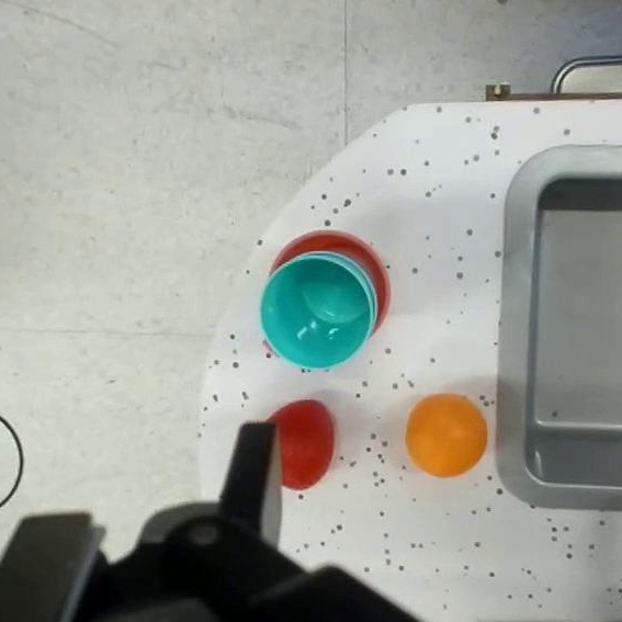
- If the camera pans steadily, which direction, right or left, makes the orange toy at pixel (x=447, y=436) drop out of view soonest?
[1] right
[2] left
- [2]
- Suppose the image is rotated 180 degrees. Which of the red toy at pixel (x=308, y=445) or the cups would end up nearer the top edge?
[1] the cups
[2] the red toy
- [2]
- Tallying items from right to left across the image, does the orange toy at pixel (x=447, y=436) get tallied before the cups?
[1] no
[2] yes
- [2]
